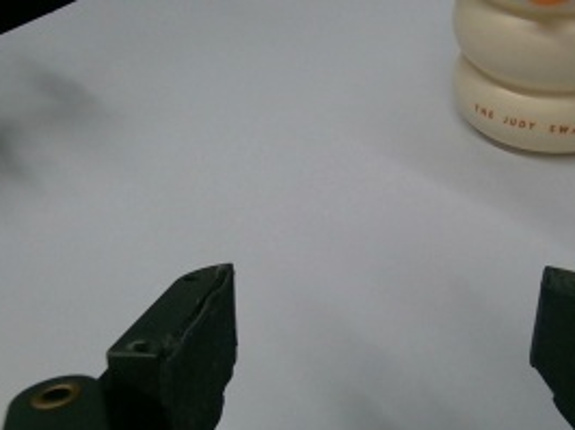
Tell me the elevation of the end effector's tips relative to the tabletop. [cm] 6.4 centimetres
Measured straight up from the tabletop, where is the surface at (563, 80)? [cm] 4.2 centimetres
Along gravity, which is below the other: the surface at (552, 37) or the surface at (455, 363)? the surface at (455, 363)
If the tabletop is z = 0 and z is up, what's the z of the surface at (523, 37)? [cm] 5.8 centimetres
